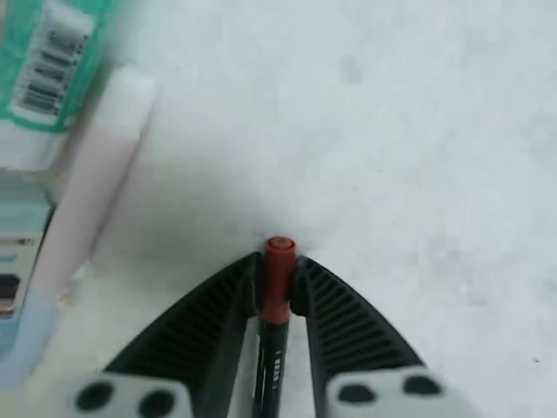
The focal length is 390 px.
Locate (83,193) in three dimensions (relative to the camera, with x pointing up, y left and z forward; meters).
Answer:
(0.005, 0.068, 0.131)

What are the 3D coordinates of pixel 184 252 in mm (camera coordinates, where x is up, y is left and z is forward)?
(-17, 40, 152)

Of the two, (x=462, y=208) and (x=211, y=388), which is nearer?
(x=211, y=388)

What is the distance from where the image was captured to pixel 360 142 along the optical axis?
136 mm

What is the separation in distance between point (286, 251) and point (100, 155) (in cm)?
6.8

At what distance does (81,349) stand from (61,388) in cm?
10.2

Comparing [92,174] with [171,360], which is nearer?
[171,360]

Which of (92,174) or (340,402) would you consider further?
(92,174)

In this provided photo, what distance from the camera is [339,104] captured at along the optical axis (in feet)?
0.432

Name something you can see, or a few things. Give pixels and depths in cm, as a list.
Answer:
- pale stick [96, 174]: 12.9 cm

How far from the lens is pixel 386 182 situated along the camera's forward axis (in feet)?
0.473

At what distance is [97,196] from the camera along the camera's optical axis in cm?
13.3

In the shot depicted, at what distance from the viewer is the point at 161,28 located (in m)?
0.126

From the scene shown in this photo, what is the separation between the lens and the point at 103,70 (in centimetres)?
13.1

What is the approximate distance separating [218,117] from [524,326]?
147 millimetres

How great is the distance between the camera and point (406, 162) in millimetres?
139

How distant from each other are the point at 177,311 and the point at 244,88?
0.075 meters

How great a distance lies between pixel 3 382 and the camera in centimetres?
15.4
